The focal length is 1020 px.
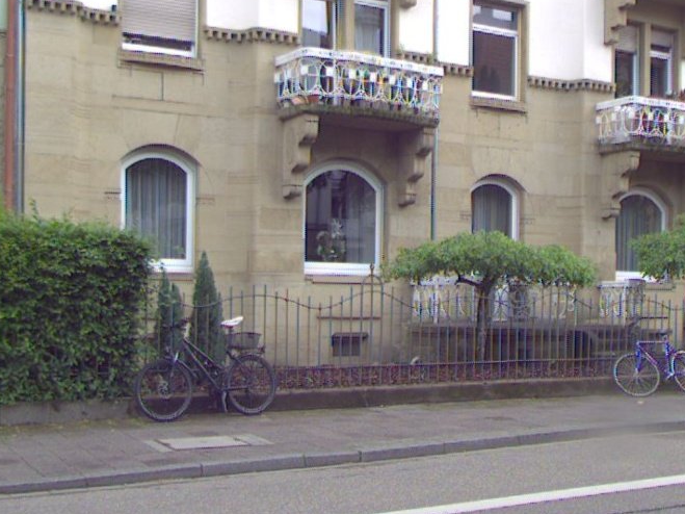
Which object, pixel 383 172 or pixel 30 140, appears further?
pixel 383 172

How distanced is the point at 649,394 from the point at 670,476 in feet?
18.7

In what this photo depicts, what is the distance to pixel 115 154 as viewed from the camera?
17595mm

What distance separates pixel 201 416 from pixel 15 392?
6.30 feet

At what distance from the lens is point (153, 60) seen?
57.9ft

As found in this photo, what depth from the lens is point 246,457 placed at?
8923mm

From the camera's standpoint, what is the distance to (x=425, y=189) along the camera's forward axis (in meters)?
20.4

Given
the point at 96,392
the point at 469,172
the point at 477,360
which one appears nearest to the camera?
the point at 96,392

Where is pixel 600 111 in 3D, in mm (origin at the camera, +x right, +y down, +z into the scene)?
(5581, -3012, 22287)

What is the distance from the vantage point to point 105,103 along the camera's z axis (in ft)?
56.7

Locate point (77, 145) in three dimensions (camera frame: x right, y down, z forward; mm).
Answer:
(-4390, -1776, 17014)

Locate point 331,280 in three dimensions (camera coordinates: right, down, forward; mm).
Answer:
(-223, 417, 18919)

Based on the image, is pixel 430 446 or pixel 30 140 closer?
pixel 430 446

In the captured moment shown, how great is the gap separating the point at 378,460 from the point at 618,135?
1443 centimetres

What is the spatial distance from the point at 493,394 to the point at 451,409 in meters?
1.79

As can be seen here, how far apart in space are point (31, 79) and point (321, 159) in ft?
17.8

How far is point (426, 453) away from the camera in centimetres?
935

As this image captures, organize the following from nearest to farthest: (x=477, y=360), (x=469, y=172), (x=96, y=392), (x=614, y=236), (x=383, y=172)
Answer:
(x=96, y=392)
(x=477, y=360)
(x=383, y=172)
(x=469, y=172)
(x=614, y=236)

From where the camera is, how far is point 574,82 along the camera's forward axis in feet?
73.0

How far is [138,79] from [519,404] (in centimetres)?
892

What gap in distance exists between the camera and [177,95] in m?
17.9

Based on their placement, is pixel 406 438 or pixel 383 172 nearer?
pixel 406 438

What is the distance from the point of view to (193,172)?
18060 mm
